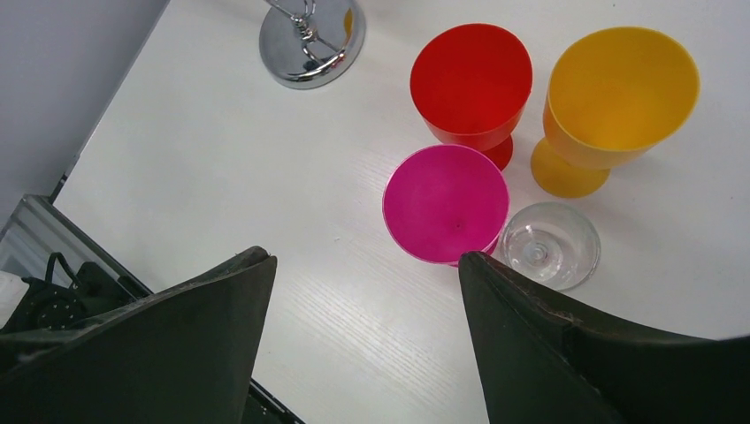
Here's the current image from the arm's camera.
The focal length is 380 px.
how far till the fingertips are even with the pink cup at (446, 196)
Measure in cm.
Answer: 13.9 cm.
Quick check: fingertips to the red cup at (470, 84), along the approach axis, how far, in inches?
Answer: 8.0 in.
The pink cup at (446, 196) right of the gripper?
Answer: Yes.
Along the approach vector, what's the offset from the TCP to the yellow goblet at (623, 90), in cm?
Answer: 16.8 cm.
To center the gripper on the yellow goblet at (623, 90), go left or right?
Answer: Right.
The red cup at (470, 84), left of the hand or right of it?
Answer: Right.
